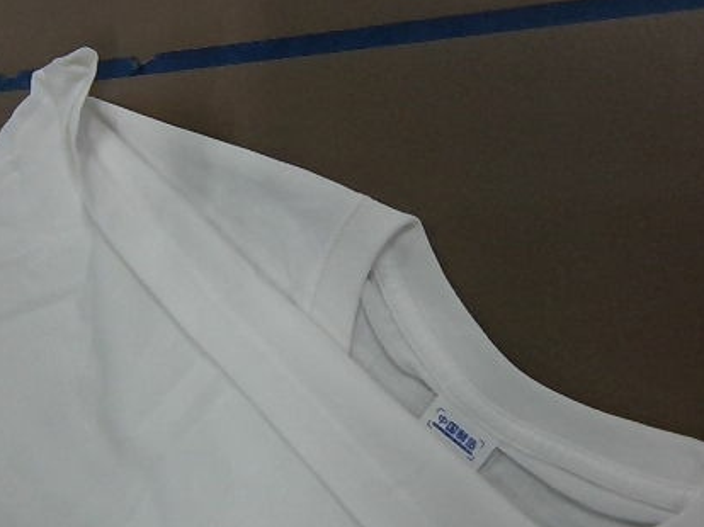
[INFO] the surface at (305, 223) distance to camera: 34.2 centimetres.
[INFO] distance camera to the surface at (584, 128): 32.4 centimetres.
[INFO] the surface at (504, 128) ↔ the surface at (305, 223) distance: 9.4 centimetres.
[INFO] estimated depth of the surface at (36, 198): 37.3 centimetres.
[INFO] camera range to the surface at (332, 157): 34.8 centimetres.
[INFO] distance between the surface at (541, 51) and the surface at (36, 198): 24.3 centimetres.
